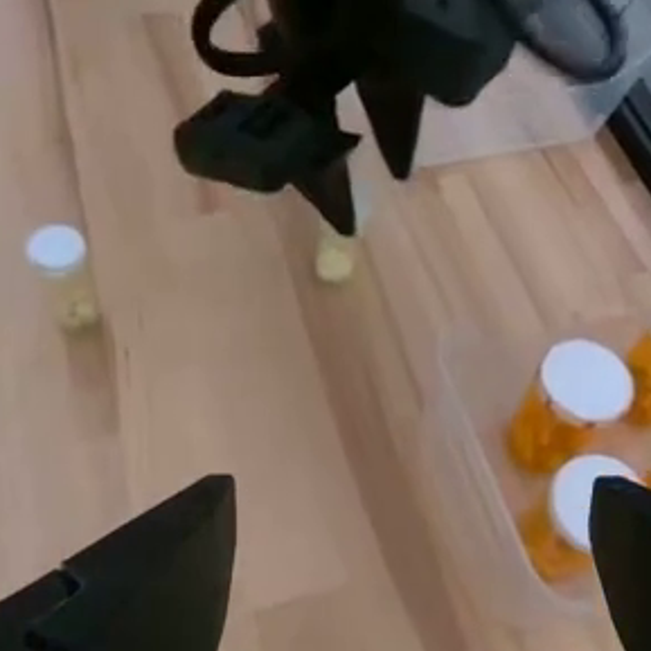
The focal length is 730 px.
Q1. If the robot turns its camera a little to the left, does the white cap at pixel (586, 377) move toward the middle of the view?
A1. no

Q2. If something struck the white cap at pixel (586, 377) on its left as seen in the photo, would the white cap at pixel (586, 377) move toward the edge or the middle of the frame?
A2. the edge

